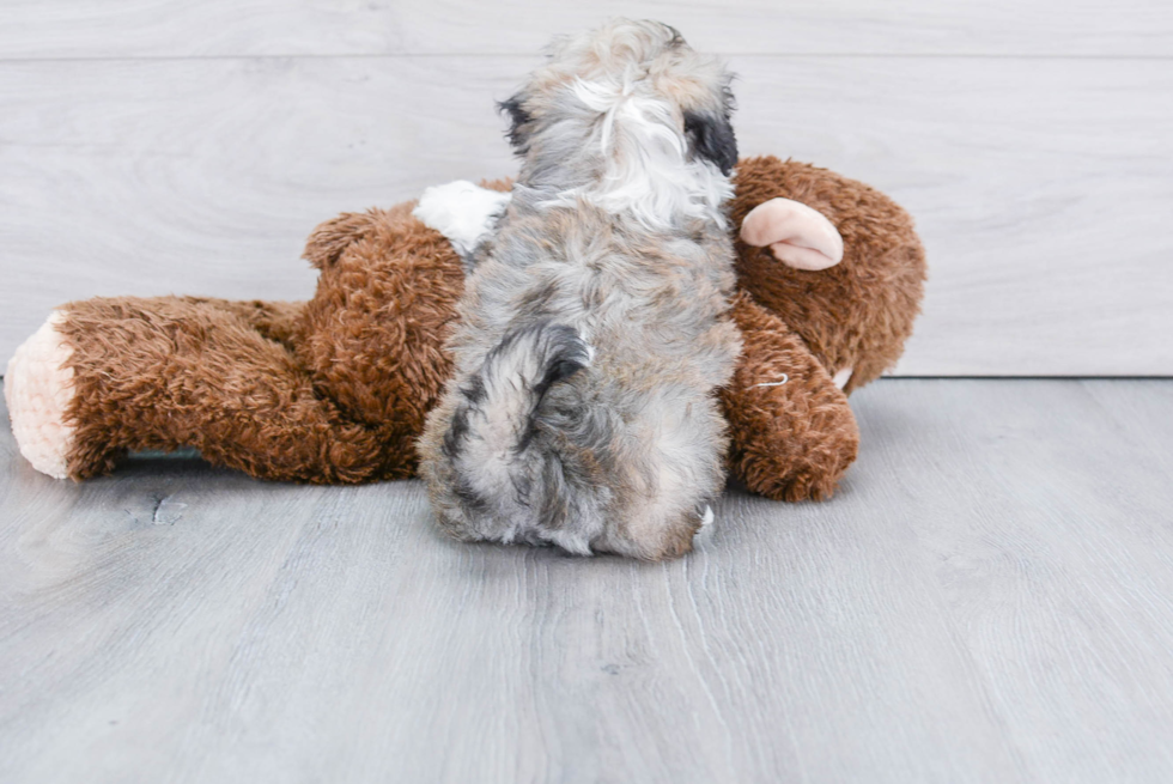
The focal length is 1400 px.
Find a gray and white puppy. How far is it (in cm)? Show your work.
Pixel: (596, 308)
Edge pixels: (558, 542), (649, 25)
Size in pixels = √((649 − 558)² + (542 − 25)²) = 525 px
Real size ≈ 21.7 cm
Depth = focal length × real size / size in pixels = 1400 × 21.7 / 525 = 57.9 cm
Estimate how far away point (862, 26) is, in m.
0.772
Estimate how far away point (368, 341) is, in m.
0.639
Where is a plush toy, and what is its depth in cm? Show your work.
Pixel: (400, 365)
Edge pixels: (5, 394), (917, 301)
Size in pixels = √((917 − 5)² + (394 − 301)²) = 917 px
Real size ≈ 42.1 cm
Depth = focal length × real size / size in pixels = 1400 × 42.1 / 917 = 64.3 cm
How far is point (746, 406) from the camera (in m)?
0.621
